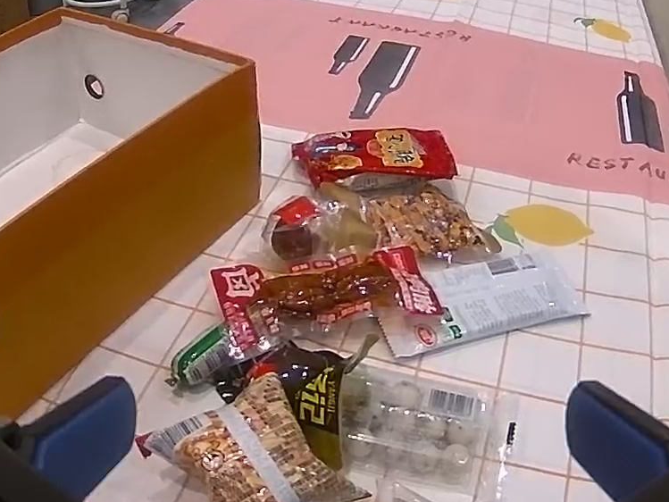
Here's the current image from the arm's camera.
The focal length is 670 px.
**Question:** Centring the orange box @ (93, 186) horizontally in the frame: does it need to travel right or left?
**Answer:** right

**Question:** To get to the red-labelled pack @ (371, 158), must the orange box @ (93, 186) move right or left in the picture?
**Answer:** right

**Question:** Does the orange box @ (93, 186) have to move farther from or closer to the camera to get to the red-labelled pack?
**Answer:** farther

